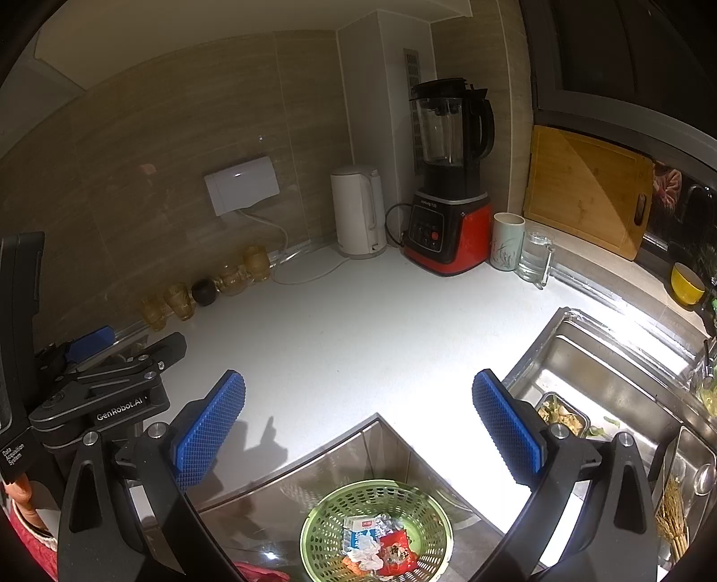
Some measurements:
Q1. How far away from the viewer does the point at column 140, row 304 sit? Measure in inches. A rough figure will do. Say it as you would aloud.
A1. twenty-four inches

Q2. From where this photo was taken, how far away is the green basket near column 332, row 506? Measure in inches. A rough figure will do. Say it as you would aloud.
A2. seventeen inches

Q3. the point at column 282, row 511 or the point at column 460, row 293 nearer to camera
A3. the point at column 282, row 511

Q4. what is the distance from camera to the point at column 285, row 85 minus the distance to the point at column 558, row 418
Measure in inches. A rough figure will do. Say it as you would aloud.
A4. four inches

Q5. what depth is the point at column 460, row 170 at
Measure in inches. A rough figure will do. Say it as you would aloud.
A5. twenty-two inches

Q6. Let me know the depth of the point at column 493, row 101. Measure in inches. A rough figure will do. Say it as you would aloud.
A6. twenty-one inches

